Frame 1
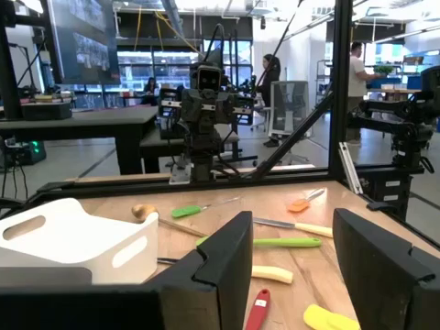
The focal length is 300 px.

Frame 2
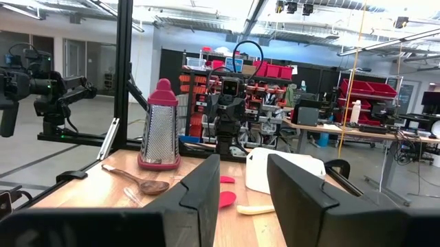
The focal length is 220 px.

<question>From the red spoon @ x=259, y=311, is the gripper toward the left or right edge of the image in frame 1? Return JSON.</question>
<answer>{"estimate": "right"}</answer>
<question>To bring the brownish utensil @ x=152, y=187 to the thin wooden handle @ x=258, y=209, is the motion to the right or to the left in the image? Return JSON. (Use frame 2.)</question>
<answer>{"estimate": "right"}</answer>
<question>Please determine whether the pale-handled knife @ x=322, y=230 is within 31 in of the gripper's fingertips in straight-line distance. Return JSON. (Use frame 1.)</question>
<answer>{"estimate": true}</answer>
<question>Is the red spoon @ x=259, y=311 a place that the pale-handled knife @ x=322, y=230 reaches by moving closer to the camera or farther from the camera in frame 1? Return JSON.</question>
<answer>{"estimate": "closer"}</answer>
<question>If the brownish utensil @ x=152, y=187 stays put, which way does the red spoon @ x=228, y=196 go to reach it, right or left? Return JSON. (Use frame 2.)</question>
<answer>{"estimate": "left"}</answer>
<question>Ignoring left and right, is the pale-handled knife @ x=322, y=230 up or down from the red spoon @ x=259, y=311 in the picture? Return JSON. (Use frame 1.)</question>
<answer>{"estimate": "up"}</answer>
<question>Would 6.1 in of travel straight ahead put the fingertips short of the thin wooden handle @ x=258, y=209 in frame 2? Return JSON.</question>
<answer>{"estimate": true}</answer>
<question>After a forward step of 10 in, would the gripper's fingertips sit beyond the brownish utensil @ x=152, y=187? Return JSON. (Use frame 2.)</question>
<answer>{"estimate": false}</answer>
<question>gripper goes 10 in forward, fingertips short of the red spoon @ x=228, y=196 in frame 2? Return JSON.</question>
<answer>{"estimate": true}</answer>
